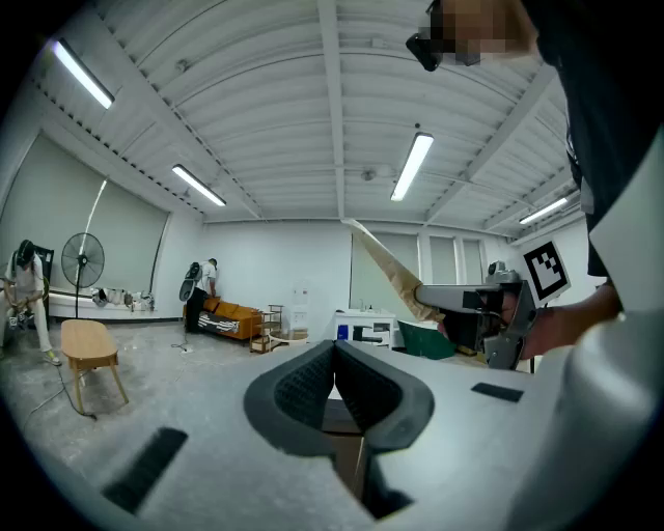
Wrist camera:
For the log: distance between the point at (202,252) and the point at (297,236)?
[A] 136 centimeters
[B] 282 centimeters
B
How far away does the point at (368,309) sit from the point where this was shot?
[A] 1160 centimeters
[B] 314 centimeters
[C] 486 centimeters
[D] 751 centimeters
B
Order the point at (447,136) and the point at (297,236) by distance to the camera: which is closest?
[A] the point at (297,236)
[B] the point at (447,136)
B
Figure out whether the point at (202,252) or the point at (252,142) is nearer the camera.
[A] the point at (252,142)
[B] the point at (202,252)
A
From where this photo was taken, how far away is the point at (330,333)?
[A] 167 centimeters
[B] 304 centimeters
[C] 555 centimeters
B
